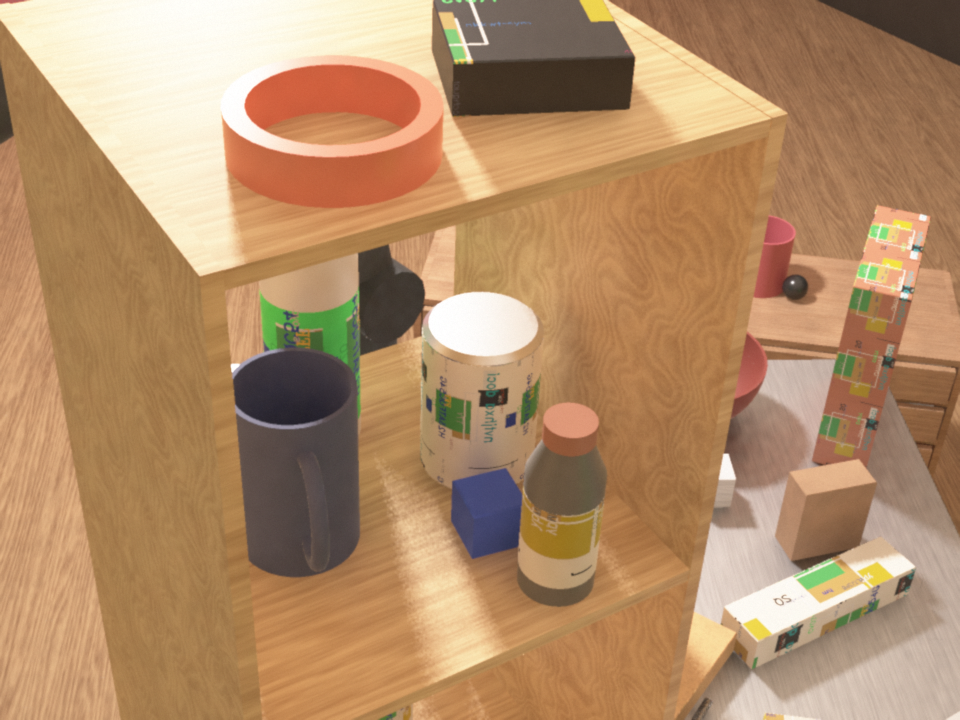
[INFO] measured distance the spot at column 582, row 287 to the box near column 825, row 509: 0.51 m
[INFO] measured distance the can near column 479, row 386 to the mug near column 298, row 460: 0.12 m
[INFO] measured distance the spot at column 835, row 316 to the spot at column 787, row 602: 1.17 m
